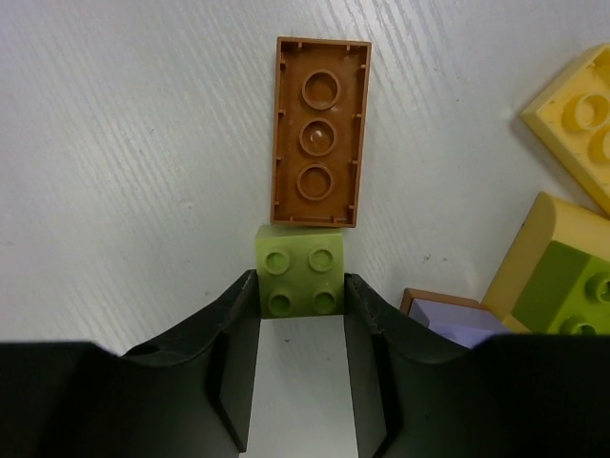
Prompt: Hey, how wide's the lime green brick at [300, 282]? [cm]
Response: ~3.1 cm

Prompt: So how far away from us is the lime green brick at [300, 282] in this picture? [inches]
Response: ~5.3 in

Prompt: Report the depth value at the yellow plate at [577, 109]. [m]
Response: ~0.127 m

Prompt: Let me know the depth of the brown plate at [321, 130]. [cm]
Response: ~13.4 cm

